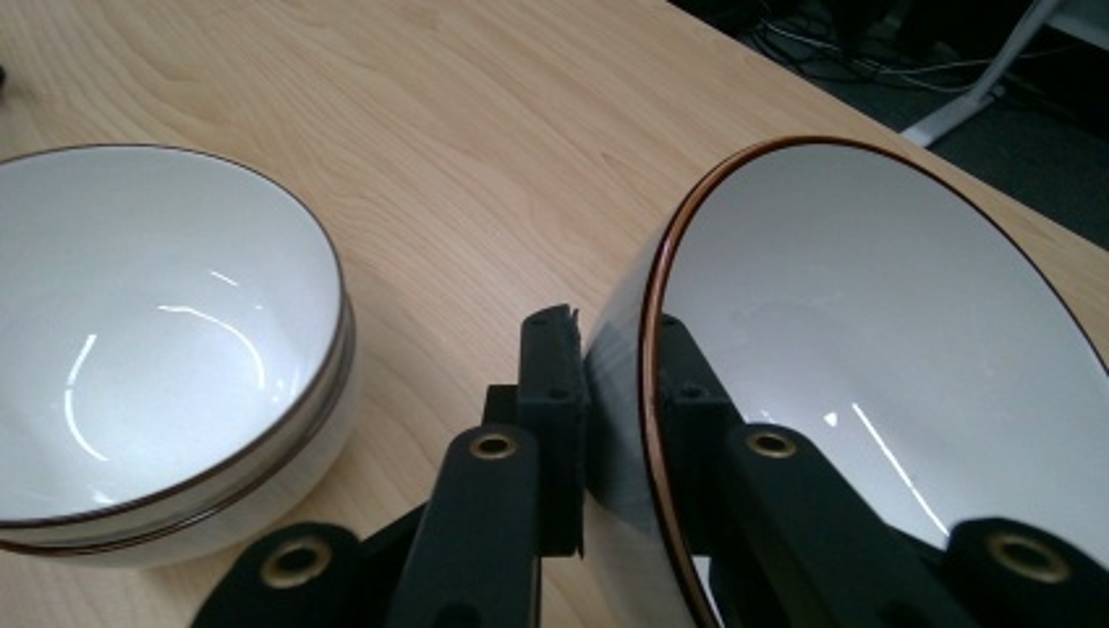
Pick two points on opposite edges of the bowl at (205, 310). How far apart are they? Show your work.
Physical span ~ 12.2 cm
Edge pixels: (179, 150), (179, 558)
Span in the image = 558 - 150 = 408 px
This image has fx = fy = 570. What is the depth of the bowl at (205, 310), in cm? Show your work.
Distance = focal length * physical span / span in the image = 570 * 12.2 / 408 = 17.0 cm
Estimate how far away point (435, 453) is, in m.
0.23
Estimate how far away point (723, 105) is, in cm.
38.5
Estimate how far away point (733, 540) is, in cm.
6.2
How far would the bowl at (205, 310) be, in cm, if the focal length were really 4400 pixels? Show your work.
Distance = focal length * physical span / span in the image = 4400 * 12.2 / 408 = 131.6 cm
